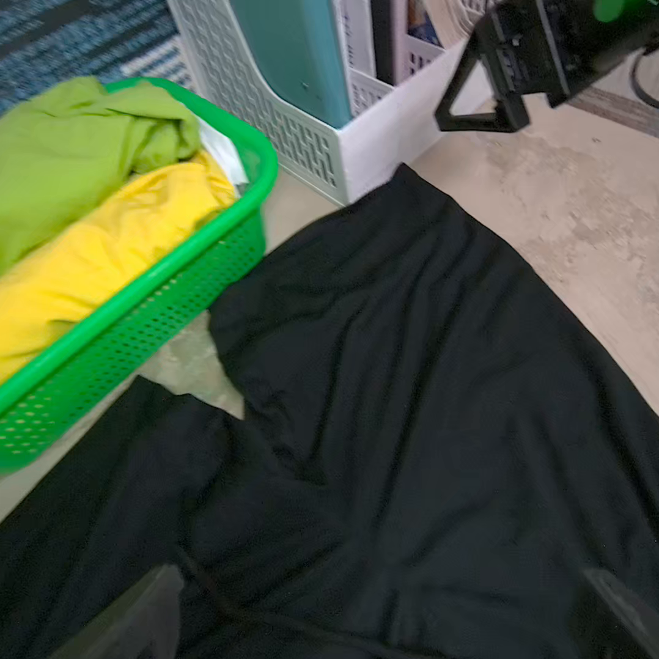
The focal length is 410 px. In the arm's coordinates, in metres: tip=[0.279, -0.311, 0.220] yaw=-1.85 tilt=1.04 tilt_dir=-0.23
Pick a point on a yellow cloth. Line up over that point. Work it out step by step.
Yellow cloth: pixel (73, 273)
Going straight down, the gripper lands at: (415, 621)
Error right in the image ≈ -0.230 m
Error up in the image ≈ 0.193 m
Image right, in the arm's axes = (cos(yaw), sin(yaw)) = (cos(-1.85), sin(-1.85)) = (-0.276, -0.961)
Image up, in the arm's axes = (-sin(yaw), cos(yaw)) = (0.961, -0.276)
Move = error right × image right + error up × image up = -0.230 × (-0.276, -0.961) + 0.193 × (0.961, -0.276) = (0.249, 0.168) m
Target = tip + move = (0.279, -0.311) + (0.249, 0.168) = (0.528, -0.143) m
Distance to move = √(0.249² + 0.168²) = 0.300 m
Lined up to begin with (within 0.02 m)? 0.300 ≥ 0.02, so no
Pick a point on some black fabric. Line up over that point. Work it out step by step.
Black fabric: pixel (448, 460)
Going straight down, the gripper lands at: (415, 621)
Error right in the image ≈ 0.028 m
Error up in the image ≈ 0.099 m
Image right, in the arm's axes = (cos(yaw), sin(yaw)) = (cos(-1.85), sin(-1.85)) = (-0.276, -0.961)
Image up, in the arm's axes = (-sin(yaw), cos(yaw)) = (0.961, -0.276)
Move = error right × image right + error up × image up = 0.028 × (-0.276, -0.961) + 0.099 × (0.961, -0.276) = (0.087, -0.054) m
Target = tip + move = (0.279, -0.311) + (0.087, -0.054) = (0.366, -0.365) m
Distance to move = √(0.087² + (-0.054)²) = 0.102 m
Lined up to begin with (within 0.02 m)? 0.102 ≥ 0.02, so no
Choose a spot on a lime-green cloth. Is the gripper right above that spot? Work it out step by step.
Lime-green cloth: pixel (61, 151)
Going straight down, the gripper lands at: (415, 621)
Error right in the image ≈ -0.255 m
Error up in the image ≈ 0.282 m
Image right, in the arm's axes = (cos(yaw), sin(yaw)) = (cos(-1.85), sin(-1.85)) = (-0.276, -0.961)
Image up, in the arm's axes = (-sin(yaw), cos(yaw)) = (0.961, -0.276)
Move = error right × image right + error up × image up = -0.255 × (-0.276, -0.961) + 0.282 × (0.961, -0.276) = (0.341, 0.167) m
Target = tip + move = (0.279, -0.311) + (0.341, 0.167) = (0.620, -0.144) m
Distance to move = √(0.341² + 0.167²) = 0.380 m
Lined up (within 0.02 m)? 0.380 ≥ 0.02, so no
